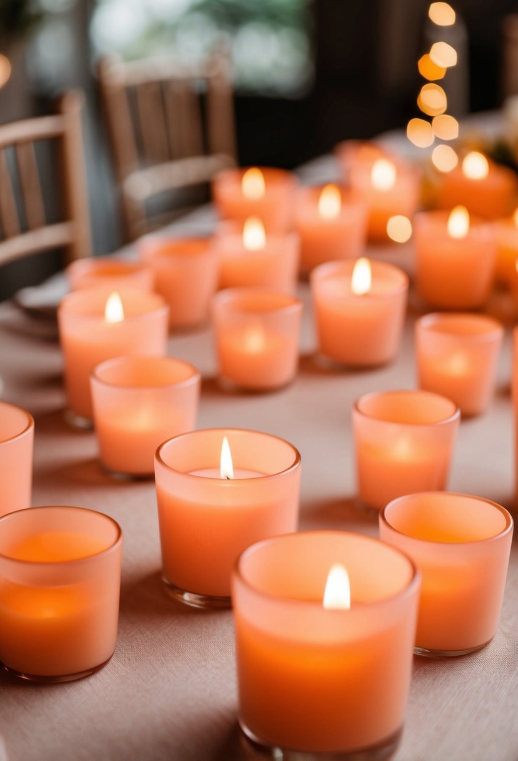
How far is the glass rim of votive @ column 319, row 602 from where the picture was taken?
Depth: 62.4 centimetres.
what is distance of the candle flame @ column 337, row 589 to the camera
That's 58.8 centimetres.
The point at column 428, row 345 is how far from the camera?
The point at column 428, row 345 sits about 90.9 centimetres away.
Tell me how far it is between the point at column 222, row 594 and the glass rim of votive @ column 319, row 602.
They're about 8.2 centimetres apart.
Find the distance between the point at column 428, row 345 and the candle flame @ column 337, row 589.
roughly 34.5 centimetres
